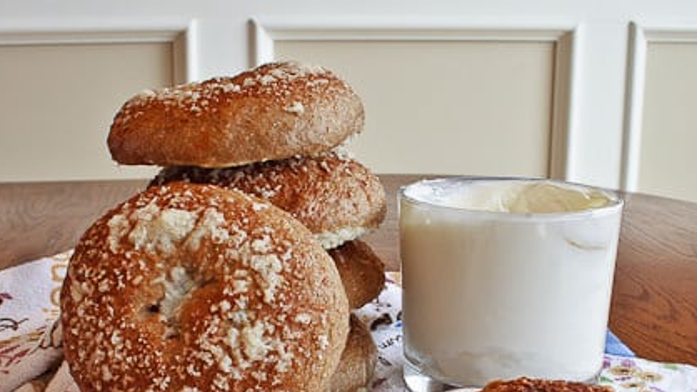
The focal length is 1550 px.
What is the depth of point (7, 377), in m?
0.634
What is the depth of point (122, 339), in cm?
56.4
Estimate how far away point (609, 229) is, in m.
0.625
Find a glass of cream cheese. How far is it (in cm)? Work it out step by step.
Position in the image: (504, 279)
Edges: (404, 329), (619, 222)
Size in the image = √((619 − 404)² + (329 − 222)²) = 240 px
Actual size ≈ 9.7 cm
Distance from the camera = focal length × actual size / size in the image = 1550 × 9.7 / 240 = 62.6 cm
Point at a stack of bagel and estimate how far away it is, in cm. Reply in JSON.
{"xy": [229, 262], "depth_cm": 56.7}
